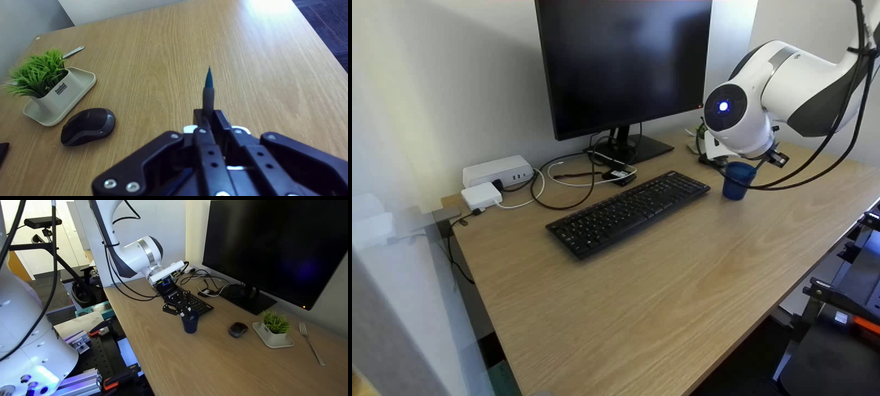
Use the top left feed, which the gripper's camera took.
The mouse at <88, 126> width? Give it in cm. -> Something like 5.4 cm.
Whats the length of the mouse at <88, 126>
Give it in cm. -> It measures roughly 9.3 cm.
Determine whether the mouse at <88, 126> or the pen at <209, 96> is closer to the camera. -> Looks like the pen.
